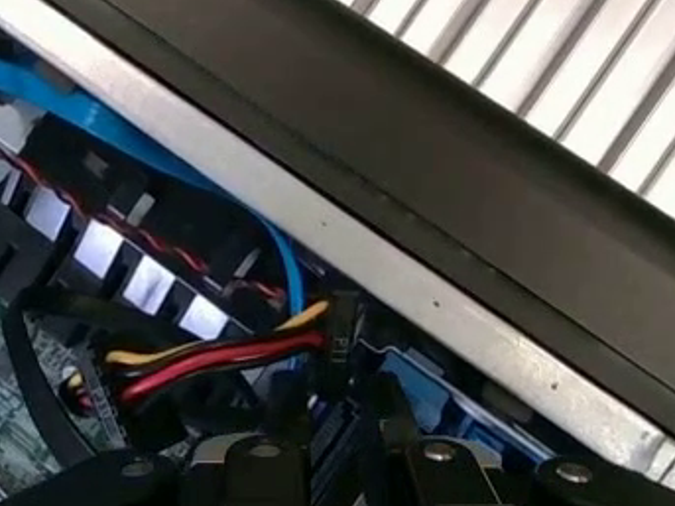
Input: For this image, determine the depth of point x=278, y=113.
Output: Point x=278, y=113 sits about 162 mm away.
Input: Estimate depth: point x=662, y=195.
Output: I'd say 337 mm.
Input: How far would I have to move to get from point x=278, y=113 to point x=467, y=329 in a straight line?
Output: Around 59 mm, point to point.
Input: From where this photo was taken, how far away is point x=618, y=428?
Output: About 161 mm.
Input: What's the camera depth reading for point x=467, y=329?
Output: 162 mm from the camera.
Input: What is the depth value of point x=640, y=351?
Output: Maybe 159 mm.
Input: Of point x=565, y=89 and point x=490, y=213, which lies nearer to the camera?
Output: Point x=490, y=213 is in front.
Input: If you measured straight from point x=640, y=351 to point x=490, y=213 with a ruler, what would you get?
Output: roughly 39 mm
